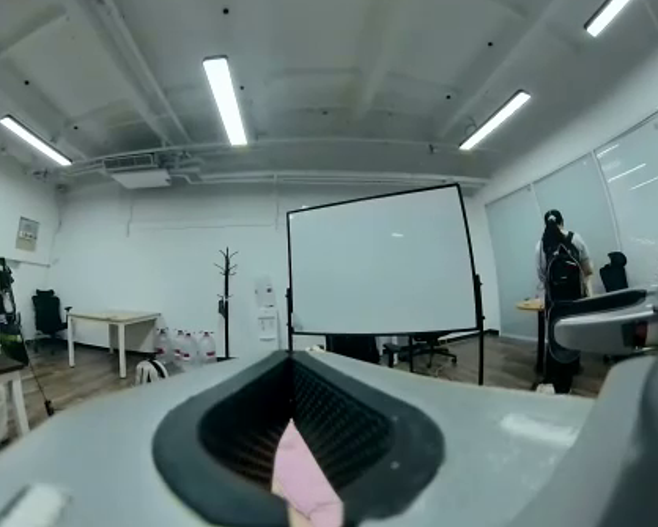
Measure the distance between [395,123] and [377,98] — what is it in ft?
2.49

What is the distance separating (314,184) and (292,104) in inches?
52.58

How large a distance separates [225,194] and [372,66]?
111.70 inches

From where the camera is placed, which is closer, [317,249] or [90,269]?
[317,249]

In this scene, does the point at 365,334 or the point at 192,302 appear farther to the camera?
the point at 192,302

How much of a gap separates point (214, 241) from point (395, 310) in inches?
114.67

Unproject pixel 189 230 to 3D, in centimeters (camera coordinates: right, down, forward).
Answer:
(-217.5, -49.2, 329.5)

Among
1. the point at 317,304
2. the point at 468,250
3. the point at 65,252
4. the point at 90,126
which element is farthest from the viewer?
the point at 65,252

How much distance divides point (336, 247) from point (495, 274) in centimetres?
383.4

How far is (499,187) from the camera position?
3.67 m

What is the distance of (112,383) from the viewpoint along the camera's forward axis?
1900 millimetres

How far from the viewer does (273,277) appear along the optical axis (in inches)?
134.10

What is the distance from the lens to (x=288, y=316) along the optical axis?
1622mm

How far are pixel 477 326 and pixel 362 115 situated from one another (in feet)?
10.99

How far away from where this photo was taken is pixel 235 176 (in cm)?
302.8

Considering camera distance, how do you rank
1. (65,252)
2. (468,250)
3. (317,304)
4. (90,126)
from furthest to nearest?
1. (65,252)
2. (90,126)
3. (317,304)
4. (468,250)

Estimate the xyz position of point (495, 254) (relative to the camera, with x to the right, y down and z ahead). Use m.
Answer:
(2.998, -0.110, 3.987)

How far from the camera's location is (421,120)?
139.63 inches

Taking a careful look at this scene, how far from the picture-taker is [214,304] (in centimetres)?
320.1

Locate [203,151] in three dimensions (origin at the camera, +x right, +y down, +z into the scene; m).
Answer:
(-1.843, -1.670, 2.985)

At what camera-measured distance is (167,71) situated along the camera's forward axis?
1.80 metres

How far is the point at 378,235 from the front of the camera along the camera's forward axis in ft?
4.98

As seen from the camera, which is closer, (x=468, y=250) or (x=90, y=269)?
(x=468, y=250)
